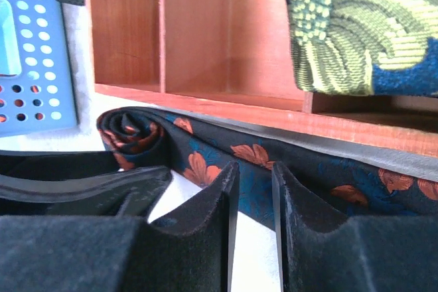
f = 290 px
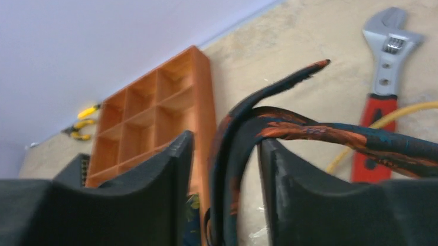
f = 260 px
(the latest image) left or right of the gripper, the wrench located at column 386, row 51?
right
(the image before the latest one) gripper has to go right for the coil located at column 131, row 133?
no
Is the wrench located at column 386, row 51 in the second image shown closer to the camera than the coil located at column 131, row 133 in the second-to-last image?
no
